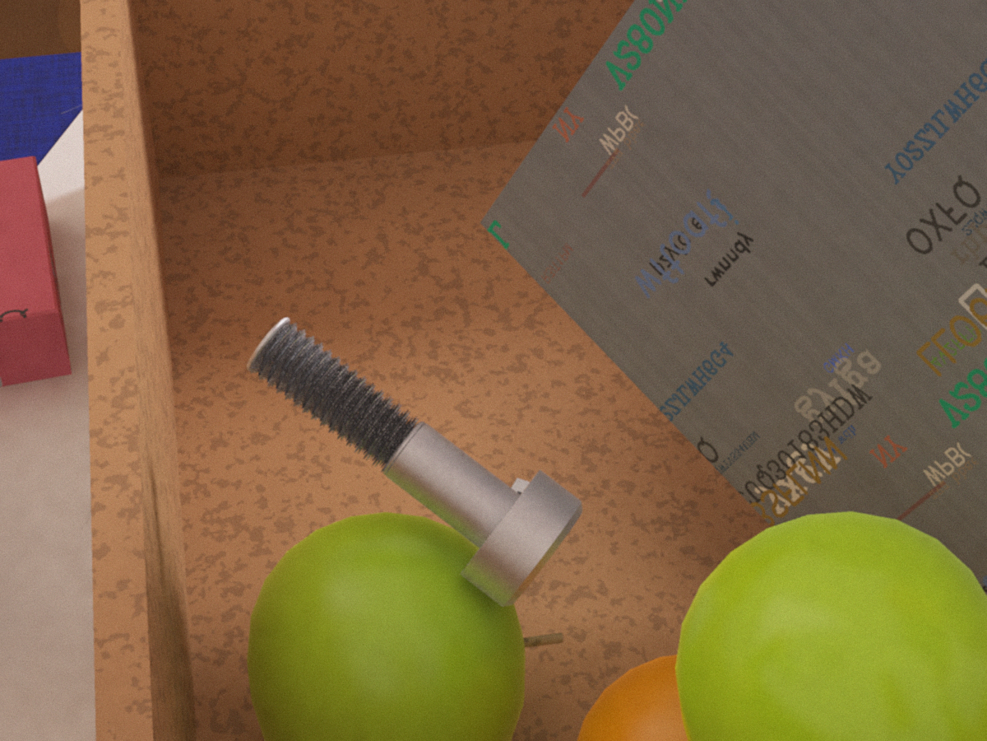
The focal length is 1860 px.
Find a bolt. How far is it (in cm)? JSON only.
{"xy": [425, 464], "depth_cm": 42.4}
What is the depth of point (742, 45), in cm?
41.2
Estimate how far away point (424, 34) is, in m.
0.625
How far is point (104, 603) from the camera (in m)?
0.365
